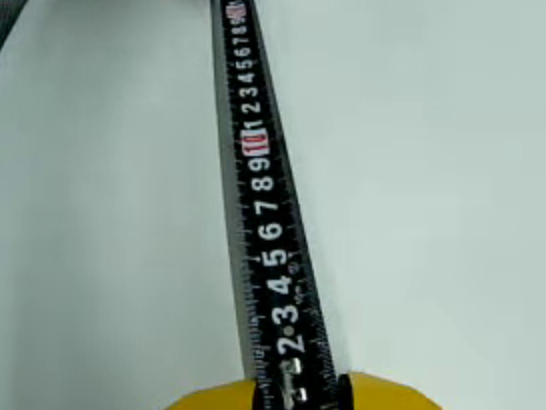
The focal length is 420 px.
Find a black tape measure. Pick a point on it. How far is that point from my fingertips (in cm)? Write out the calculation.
Where the fingertips would meet: at (315, 364), depth ≈ 12.5 cm
Black tape measure: at (291, 353), depth ≈ 12.2 cm
Ahead = object depth - fingertip depth = 12.2 - 12.5 = -0.3 cm
Right of the fingertips ≈ -0.8 cm
Down from the fingertips ≈ -0.6 cm
Straight-line distance = sqrt(ahead^2 + right^2 + down^2) = sqrt((-0.3)^2 + (-0.8)^2 + (-0.6)^2) = 1.0 cm
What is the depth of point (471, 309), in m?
0.14
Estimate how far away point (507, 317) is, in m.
0.14
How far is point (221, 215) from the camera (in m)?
0.16
